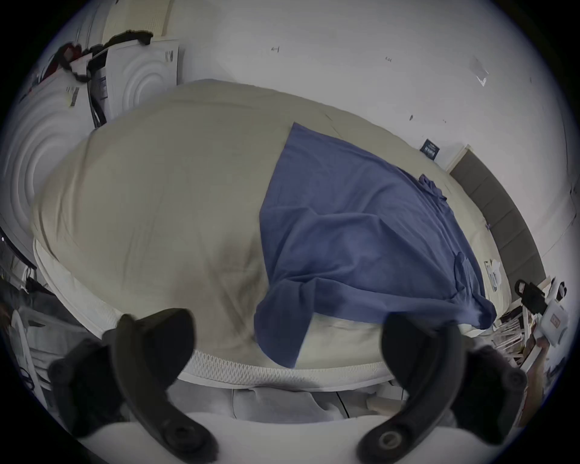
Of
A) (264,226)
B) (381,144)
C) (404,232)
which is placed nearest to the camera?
(264,226)

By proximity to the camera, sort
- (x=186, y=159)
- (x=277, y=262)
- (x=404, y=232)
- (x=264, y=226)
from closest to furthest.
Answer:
(x=277, y=262) → (x=264, y=226) → (x=186, y=159) → (x=404, y=232)

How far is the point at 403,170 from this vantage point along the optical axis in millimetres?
429

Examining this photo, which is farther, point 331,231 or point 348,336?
point 331,231

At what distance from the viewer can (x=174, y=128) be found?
0.977 ft

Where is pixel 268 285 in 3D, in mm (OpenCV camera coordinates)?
(-23, 56, 176)

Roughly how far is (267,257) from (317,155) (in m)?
0.270

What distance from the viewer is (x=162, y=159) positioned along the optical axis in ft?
0.775

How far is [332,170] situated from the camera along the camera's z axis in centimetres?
33.3

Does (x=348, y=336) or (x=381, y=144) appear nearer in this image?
(x=348, y=336)

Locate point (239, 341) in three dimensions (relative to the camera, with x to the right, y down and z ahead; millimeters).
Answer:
(-48, 102, 135)

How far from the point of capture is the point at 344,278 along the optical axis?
19.5cm

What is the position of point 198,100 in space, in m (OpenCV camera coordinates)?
(-0.318, -0.457, 0.420)

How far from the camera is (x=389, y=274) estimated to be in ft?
0.728

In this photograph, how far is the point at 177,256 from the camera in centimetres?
16.4

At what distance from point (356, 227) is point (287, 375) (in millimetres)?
211

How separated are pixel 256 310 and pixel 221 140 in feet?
1.062

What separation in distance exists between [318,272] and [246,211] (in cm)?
12.0

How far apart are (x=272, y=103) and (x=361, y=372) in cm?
76.3

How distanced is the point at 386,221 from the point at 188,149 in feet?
1.325

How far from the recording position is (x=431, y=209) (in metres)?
0.389

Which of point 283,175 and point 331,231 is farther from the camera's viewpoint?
point 283,175

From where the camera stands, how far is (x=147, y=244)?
0.158m
